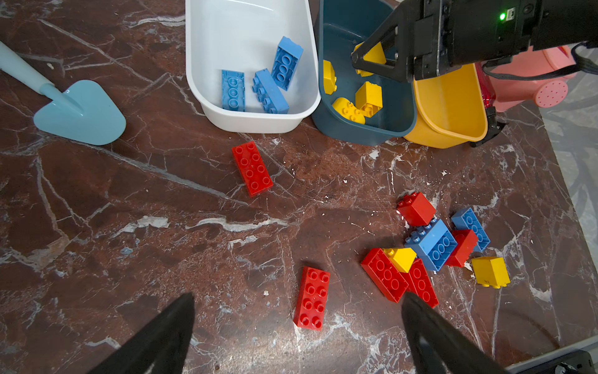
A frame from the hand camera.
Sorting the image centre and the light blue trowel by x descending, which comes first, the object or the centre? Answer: the centre
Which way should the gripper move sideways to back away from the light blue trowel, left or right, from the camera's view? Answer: right
